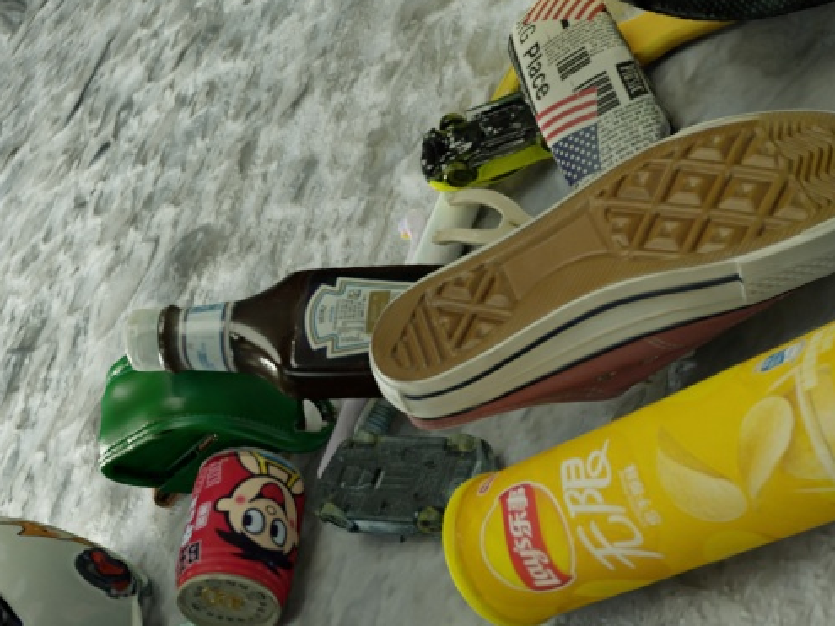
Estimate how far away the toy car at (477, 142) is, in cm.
91.0
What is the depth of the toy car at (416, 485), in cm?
81.5
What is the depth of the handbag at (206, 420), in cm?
96.0
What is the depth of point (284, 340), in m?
0.843
